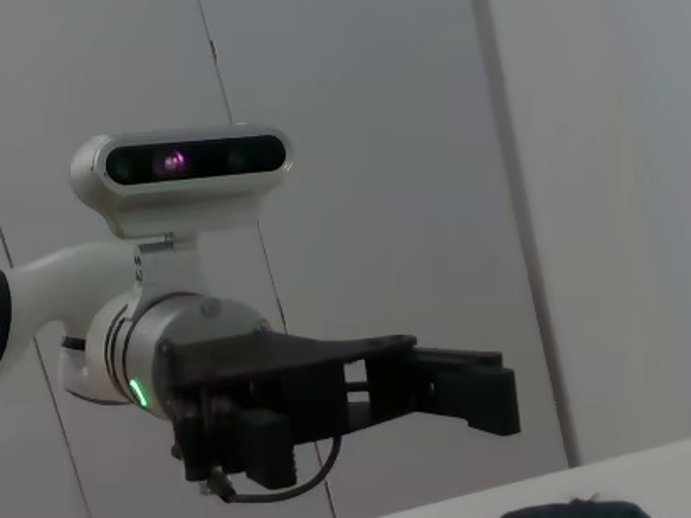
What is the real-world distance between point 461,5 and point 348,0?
0.160 m

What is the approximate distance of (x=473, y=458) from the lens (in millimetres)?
1553

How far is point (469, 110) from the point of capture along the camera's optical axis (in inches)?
58.54

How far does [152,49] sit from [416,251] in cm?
48.9

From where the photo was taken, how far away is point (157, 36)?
1.475 metres

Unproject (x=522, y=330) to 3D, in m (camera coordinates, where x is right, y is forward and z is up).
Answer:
(0.264, 1.542, -0.107)

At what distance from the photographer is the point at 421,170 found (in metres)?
1.505

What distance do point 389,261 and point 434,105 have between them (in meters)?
0.240

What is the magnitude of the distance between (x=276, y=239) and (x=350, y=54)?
292 mm

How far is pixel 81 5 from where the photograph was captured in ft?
4.800

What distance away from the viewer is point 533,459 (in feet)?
5.095

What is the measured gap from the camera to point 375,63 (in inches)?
58.30

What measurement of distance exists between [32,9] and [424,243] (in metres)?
0.664

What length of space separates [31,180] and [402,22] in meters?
0.593

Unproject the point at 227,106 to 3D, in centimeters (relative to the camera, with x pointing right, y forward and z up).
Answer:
(-17.3, 149.1, 22.4)

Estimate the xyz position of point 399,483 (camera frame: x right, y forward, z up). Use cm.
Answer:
(8.2, 155.8, -34.3)

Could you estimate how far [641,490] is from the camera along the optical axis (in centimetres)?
69.0

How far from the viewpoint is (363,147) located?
1502 mm
